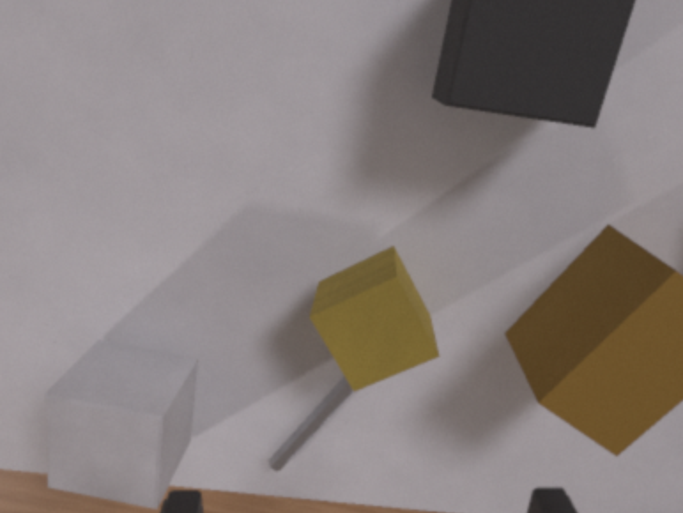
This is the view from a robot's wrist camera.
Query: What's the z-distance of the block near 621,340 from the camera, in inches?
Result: Roughly 7.5in.
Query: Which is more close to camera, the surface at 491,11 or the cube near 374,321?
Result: The surface at 491,11.
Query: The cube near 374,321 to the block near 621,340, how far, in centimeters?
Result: Roughly 8.6cm.
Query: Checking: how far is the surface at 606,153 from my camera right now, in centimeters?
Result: Roughly 22.4cm.
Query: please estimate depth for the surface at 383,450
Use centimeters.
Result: Roughly 27.7cm.
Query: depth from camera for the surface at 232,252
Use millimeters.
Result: Roughly 246mm.
